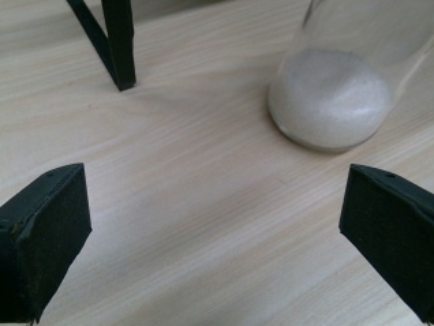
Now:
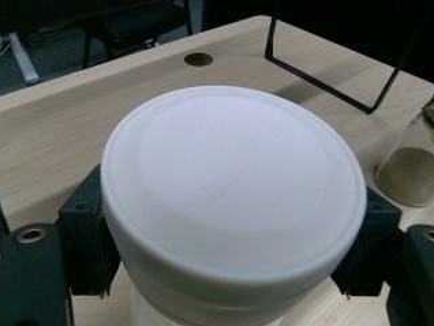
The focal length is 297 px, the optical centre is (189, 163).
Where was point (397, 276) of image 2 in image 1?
on the gripper
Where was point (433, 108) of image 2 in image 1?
out of view
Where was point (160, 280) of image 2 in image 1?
on the gripper
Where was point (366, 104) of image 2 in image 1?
out of view
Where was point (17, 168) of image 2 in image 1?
out of view
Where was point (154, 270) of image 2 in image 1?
on the gripper
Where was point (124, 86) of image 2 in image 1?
out of view
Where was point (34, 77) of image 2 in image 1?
out of view
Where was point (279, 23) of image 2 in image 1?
out of view
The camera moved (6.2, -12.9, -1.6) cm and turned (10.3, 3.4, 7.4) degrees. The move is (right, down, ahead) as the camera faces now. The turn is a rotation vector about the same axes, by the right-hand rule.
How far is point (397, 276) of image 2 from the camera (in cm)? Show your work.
Match in image 1: it moves with the camera, so can't triangulate
Estimated depth ≈ 6.9 cm
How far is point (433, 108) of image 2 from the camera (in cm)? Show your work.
Match in image 1: out of view, so can't triangulate
Estimated depth ≈ 24.7 cm
